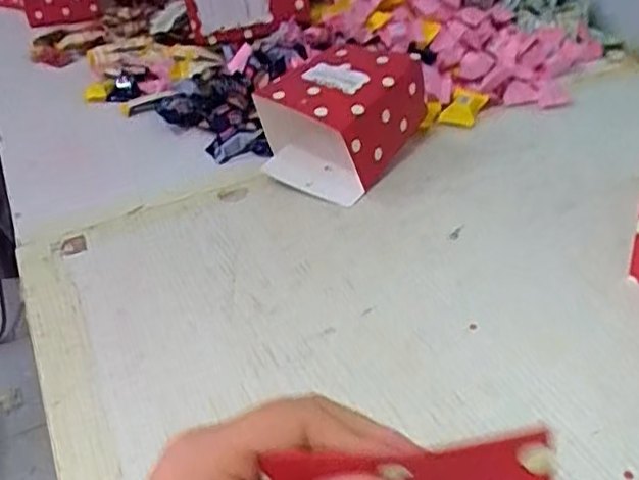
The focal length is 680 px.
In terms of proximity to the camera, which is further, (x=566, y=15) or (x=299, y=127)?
(x=566, y=15)

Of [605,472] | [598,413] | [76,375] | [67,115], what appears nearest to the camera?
[605,472]

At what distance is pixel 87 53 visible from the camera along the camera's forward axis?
91.0 cm

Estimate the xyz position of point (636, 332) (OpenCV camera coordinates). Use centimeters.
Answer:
(20.0, 5.8, 42.9)

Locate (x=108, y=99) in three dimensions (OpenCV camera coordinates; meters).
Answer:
(-0.249, -0.166, 0.800)

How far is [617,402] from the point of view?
378 mm

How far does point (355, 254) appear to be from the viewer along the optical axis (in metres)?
0.50

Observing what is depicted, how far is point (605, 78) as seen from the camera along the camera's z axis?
727 mm

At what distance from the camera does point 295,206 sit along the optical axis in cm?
57.0

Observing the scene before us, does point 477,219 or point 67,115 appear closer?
point 477,219

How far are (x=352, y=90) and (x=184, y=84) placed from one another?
256 mm

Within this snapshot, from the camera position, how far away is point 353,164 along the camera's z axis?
1.870 ft

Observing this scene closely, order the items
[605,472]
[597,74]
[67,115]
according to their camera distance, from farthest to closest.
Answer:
[67,115], [597,74], [605,472]

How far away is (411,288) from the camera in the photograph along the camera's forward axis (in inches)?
18.46

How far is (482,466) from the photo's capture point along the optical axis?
223mm

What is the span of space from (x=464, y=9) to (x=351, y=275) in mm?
446

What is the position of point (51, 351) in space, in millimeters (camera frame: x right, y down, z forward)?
(-177, 74, 449)

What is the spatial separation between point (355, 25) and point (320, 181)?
0.25 meters

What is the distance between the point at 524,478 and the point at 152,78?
0.70 m

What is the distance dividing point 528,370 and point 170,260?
273 mm

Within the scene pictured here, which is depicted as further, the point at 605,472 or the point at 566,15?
the point at 566,15

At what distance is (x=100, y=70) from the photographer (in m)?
0.90

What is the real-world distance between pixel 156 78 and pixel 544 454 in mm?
710
